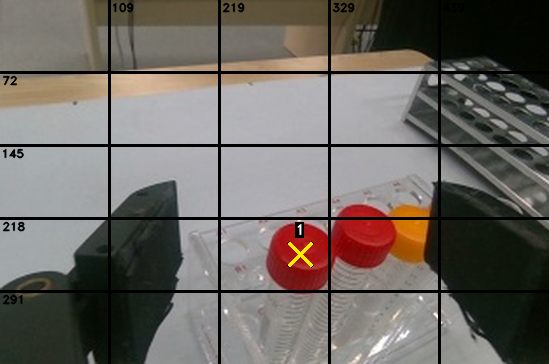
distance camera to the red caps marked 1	5 inches
